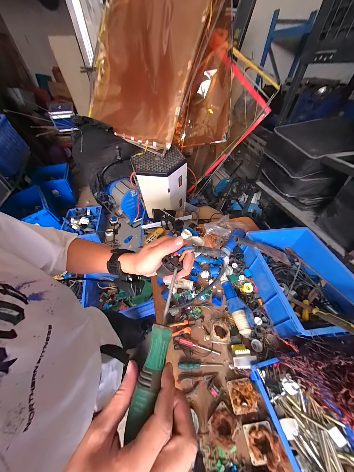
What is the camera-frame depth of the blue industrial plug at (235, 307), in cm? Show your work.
Edge pixels: (222, 277), (251, 334)
Physical size across the view ≈ 29.6 cm
Size in the image = √((251 − 222)² + (334 − 277)²) = 64 px
Focal length ≈ 150 px
Depth = focal length × physical size ÷ size in the image = 150 × 29.6 ÷ 64 = 69.4 cm
